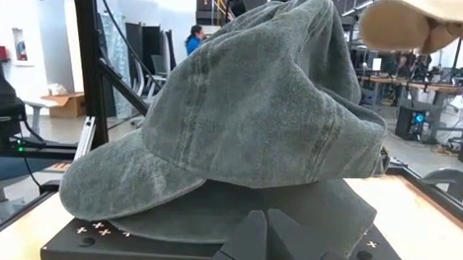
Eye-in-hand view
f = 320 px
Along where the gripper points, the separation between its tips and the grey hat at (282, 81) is 49 mm.
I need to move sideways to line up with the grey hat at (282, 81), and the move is 9 mm to the right.
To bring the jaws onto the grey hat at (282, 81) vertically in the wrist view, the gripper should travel 42 mm up.
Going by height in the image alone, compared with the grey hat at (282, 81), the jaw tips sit lower.
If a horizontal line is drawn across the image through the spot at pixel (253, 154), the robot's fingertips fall below it.
